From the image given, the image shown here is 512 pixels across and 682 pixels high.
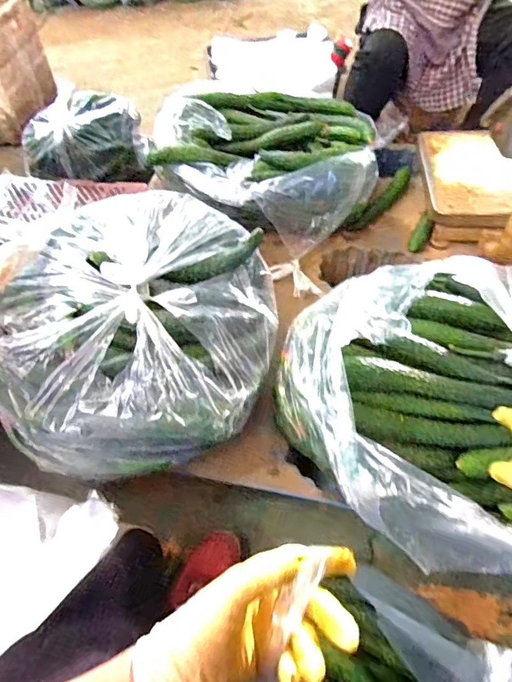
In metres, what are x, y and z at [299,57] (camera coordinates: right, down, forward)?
(0.161, -1.048, 1.661)

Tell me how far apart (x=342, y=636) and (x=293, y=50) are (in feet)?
6.203

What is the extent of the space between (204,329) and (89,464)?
0.240 meters

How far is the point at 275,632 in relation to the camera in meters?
0.324

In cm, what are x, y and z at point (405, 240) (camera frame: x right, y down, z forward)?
(34.9, -23.4, 104.7)

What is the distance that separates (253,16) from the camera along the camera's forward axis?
2.281 metres

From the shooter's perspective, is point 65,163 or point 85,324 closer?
point 85,324

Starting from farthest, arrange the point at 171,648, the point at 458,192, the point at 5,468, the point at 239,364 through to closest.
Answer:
1. the point at 458,192
2. the point at 5,468
3. the point at 239,364
4. the point at 171,648

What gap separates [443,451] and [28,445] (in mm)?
558

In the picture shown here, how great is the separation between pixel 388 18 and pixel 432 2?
0.638 ft

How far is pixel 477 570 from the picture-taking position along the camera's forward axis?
0.509 m

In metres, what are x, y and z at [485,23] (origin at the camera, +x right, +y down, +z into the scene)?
(0.601, -0.834, 1.178)

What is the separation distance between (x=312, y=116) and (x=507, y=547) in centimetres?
94.1

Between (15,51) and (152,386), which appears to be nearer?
(152,386)

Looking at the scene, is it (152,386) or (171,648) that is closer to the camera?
(171,648)

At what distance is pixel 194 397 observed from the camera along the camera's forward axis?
603 millimetres

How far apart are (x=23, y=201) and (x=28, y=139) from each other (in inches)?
6.74

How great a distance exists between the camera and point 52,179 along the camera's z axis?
4.200 ft

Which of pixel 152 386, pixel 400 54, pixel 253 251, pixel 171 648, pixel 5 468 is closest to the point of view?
pixel 171 648

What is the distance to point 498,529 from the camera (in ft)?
1.625

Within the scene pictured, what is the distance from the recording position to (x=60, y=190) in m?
1.239

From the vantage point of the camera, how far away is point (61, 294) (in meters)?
0.659

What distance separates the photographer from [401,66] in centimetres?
117.0
